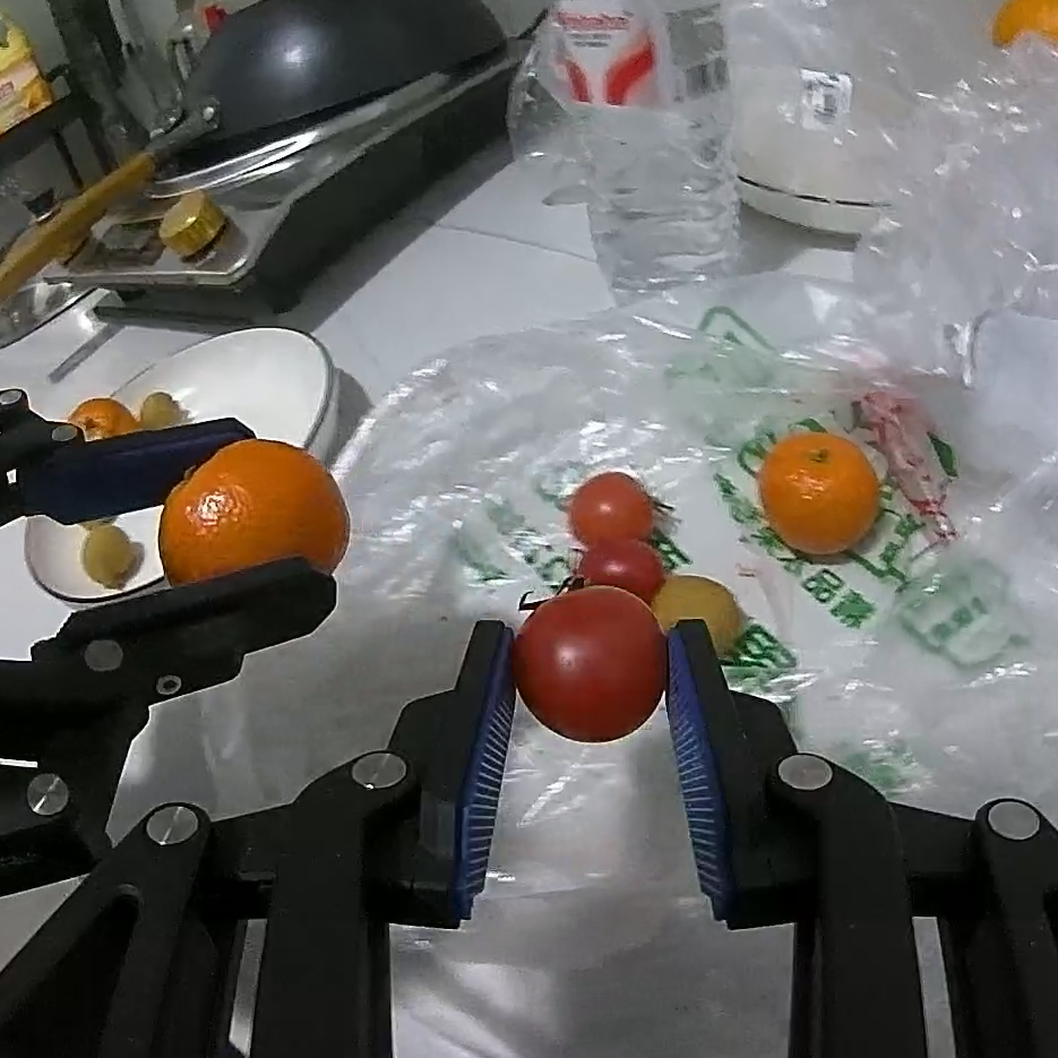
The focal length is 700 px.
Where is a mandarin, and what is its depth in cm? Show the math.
Position in the image: (819, 492)
Edge pixels: (819, 432), (819, 559)
Apparent span = 559 - 432 = 127 px
Physical span ~ 4.0 cm
Distance = focal length * physical span / apparent span = 700 * 4.0 / 127 = 22.0 cm
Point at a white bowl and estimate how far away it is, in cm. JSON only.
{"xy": [259, 373], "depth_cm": 33.2}
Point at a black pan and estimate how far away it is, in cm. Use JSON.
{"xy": [361, 40], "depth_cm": 43.7}
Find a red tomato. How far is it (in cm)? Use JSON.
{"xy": [590, 662], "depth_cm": 11.1}
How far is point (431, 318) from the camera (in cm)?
37.2
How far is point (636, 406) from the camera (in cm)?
26.0
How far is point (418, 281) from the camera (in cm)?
40.8
